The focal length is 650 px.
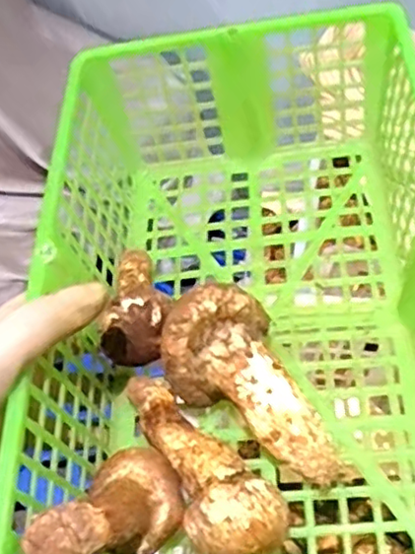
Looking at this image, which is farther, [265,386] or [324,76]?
[324,76]

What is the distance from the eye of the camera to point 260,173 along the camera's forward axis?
485mm

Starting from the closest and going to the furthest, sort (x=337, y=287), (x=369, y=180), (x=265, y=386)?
(x=265, y=386) → (x=337, y=287) → (x=369, y=180)

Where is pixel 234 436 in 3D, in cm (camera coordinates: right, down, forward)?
(1.5, 9.2, 37.0)

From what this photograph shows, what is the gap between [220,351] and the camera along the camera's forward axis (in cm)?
35.0

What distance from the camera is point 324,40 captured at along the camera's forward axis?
1.407 ft

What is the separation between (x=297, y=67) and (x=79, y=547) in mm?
330

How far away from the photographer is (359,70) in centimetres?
44.5

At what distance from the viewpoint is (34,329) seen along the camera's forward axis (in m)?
0.302

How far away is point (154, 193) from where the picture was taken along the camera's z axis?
1.663ft

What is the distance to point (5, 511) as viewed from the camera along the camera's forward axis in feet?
0.860

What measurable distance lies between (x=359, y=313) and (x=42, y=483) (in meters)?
0.212

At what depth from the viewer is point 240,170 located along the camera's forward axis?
19.24 inches

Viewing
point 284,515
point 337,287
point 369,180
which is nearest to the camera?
point 284,515

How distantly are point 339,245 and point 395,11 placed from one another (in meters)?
0.147

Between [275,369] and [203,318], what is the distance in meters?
0.047

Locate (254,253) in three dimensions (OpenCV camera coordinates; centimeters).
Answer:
(3.3, -1.5, 44.6)

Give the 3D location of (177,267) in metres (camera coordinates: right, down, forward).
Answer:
(-0.020, -0.006, 0.449)

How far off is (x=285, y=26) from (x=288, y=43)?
1.1 cm

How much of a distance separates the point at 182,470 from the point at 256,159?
0.253 metres

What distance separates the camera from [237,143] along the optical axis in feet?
1.587

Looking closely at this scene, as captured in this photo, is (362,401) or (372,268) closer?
(362,401)
